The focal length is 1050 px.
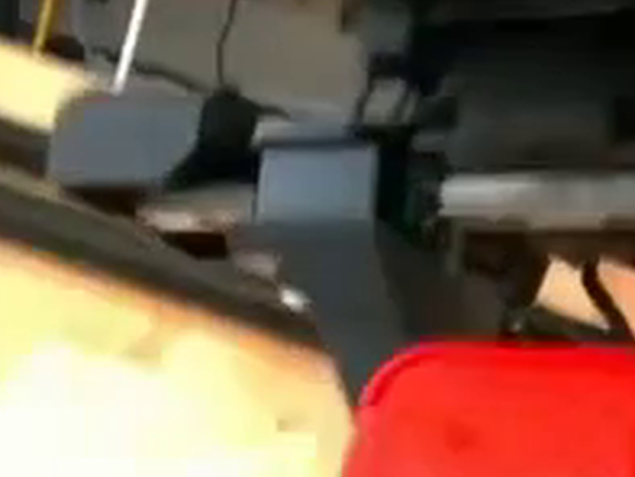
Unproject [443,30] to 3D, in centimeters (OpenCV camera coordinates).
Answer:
(2.1, -3.3, 17.3)

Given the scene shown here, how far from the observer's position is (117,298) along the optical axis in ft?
1.606

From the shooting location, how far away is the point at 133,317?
0.481 metres

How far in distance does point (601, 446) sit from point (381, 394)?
3.4 cm

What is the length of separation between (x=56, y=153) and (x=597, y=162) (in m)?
0.099

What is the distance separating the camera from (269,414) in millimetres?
446

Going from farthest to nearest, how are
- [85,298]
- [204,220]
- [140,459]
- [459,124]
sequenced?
1. [85,298]
2. [140,459]
3. [204,220]
4. [459,124]

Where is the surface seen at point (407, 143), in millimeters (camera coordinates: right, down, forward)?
(16, -16, 185)

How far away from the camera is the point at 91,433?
1.364 feet

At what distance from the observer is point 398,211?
18.5 cm

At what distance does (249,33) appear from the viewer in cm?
261.5

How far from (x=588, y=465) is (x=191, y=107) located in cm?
9.9

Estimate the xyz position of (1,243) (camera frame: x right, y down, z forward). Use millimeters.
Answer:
(-143, 4, 504)

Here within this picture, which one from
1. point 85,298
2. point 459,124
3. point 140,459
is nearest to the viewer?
point 459,124

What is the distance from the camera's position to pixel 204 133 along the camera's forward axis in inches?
7.62

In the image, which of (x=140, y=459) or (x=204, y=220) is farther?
(x=140, y=459)

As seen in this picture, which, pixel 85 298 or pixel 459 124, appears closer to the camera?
pixel 459 124

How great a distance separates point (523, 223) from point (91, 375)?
0.296m

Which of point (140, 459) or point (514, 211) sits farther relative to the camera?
point (140, 459)

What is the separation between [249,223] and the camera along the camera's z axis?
0.605 feet

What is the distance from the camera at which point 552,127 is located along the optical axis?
0.169 meters

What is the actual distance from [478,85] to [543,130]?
0.013 m
